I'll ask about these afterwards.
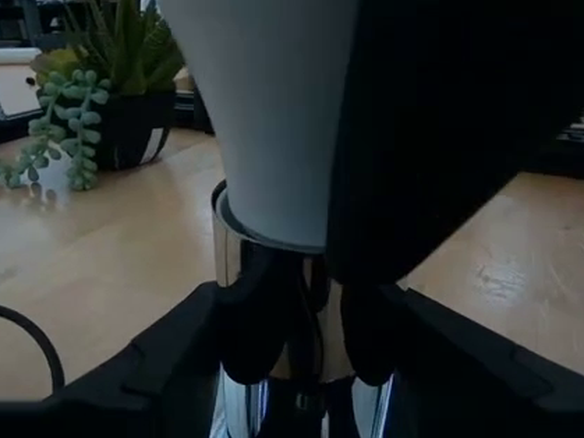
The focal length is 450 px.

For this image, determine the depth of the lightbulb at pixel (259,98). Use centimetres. 6.8
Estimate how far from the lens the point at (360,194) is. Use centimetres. 6.4
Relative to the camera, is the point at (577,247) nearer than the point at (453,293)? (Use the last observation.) No.
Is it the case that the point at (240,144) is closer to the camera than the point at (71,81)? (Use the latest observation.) Yes.
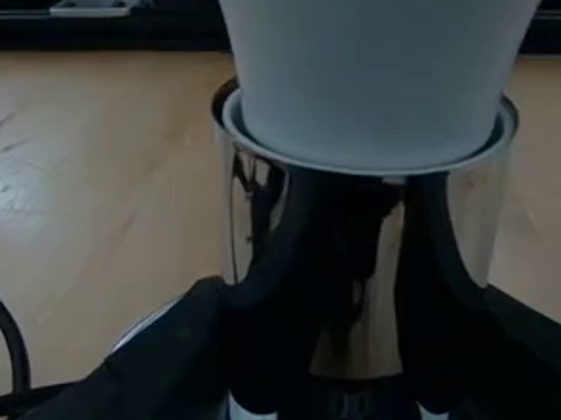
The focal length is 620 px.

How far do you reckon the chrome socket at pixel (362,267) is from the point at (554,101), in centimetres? 28.2
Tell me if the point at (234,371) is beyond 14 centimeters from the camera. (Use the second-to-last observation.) No.
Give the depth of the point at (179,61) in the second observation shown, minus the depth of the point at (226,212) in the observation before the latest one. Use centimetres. 30.4
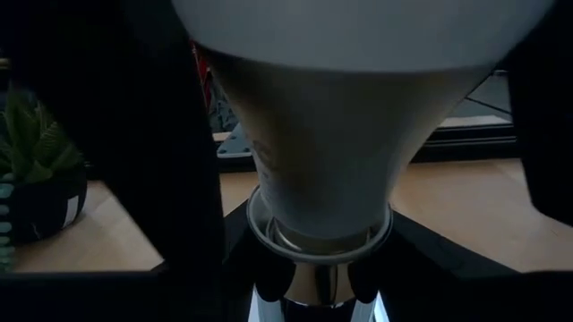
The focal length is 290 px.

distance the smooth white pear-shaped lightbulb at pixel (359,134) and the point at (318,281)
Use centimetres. 4.7
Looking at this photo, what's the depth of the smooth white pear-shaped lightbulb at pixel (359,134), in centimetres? 4.8
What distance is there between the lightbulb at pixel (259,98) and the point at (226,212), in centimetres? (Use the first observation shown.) 2.8
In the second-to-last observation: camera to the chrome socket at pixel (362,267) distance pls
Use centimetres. 8.3
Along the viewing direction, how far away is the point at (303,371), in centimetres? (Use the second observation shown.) 9.2
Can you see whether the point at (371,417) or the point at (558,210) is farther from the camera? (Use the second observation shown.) point at (558,210)
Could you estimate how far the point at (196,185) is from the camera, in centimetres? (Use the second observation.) 25.8
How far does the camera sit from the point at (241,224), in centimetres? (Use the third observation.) 8.3
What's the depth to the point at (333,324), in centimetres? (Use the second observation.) 8.8
